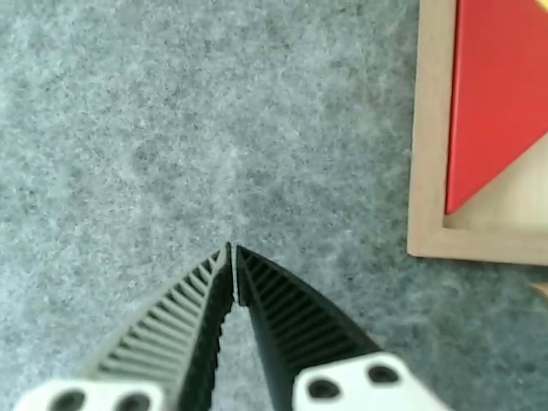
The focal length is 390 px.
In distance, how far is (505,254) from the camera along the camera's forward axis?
12.7 cm

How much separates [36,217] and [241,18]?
0.110 metres

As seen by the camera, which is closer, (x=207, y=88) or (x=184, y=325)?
(x=184, y=325)

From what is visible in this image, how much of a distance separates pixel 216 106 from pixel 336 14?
0.172 ft

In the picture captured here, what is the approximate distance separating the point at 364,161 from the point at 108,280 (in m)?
0.108

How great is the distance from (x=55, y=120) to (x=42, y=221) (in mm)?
40

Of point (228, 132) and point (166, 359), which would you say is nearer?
point (166, 359)

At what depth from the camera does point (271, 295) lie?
0.102 meters

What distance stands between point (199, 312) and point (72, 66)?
0.113 meters

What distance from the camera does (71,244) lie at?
0.154 meters

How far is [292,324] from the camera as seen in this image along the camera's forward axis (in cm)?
9.1

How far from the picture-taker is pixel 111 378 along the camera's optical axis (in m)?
0.077

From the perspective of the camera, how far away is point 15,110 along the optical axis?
15.4 centimetres

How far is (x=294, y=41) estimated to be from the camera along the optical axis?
13.7cm

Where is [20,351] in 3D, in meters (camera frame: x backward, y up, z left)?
(-0.159, -0.061, 0.101)

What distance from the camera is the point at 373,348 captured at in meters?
0.083

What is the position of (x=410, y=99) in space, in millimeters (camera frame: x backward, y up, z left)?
(-134, 36, -50)

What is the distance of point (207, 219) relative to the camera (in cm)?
14.6

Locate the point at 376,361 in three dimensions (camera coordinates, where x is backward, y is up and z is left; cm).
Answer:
(-7.5, -3.0, -2.1)

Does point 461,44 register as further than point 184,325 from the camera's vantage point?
Yes

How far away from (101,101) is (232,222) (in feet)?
0.225
